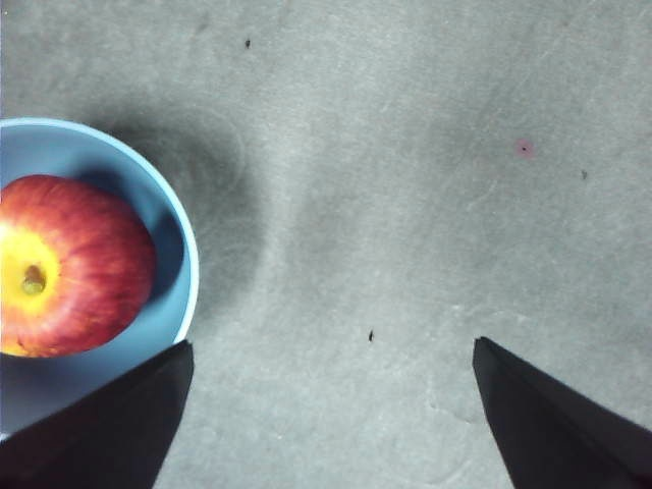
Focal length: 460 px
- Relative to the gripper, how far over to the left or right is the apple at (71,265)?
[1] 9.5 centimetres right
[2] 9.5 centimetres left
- [2]
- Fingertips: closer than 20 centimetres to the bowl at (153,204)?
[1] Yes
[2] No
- [1]
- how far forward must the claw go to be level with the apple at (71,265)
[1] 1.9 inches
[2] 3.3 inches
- [1]
